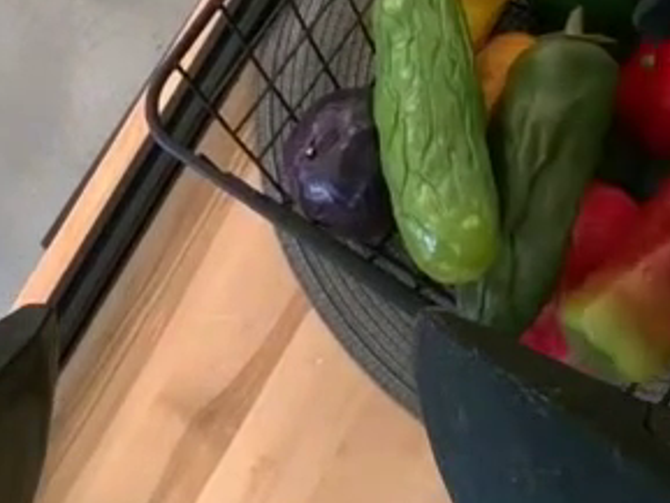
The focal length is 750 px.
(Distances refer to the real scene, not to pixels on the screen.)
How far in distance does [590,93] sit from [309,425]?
0.185 m

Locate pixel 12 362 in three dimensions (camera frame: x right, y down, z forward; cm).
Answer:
(-3.5, 1.2, 7.8)

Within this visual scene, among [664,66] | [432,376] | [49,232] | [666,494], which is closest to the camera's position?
[666,494]

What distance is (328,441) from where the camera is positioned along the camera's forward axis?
0.356m

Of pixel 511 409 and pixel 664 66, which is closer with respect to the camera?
pixel 511 409

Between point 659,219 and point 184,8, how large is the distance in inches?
46.85

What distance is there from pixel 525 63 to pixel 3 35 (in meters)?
1.316

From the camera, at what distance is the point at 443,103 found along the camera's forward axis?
0.954 ft

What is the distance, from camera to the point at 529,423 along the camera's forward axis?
0.085 m

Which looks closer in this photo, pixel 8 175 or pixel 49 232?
pixel 49 232

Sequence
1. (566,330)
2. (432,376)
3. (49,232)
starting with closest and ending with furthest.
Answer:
(432,376) → (566,330) → (49,232)

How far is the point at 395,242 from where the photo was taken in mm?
370

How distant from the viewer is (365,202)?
0.334m

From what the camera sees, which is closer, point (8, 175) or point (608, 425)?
point (608, 425)

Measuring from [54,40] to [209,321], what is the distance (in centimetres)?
115.5

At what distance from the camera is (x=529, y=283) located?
29.8cm

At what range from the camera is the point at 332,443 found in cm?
35.6

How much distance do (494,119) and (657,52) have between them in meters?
0.074

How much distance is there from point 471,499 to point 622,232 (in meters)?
0.217

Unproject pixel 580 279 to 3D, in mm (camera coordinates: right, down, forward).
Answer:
(85, 9, 292)

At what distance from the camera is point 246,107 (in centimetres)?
39.4

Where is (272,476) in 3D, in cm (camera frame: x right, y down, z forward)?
(-3.0, 10.4, 35.5)

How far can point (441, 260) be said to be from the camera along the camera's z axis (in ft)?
0.920
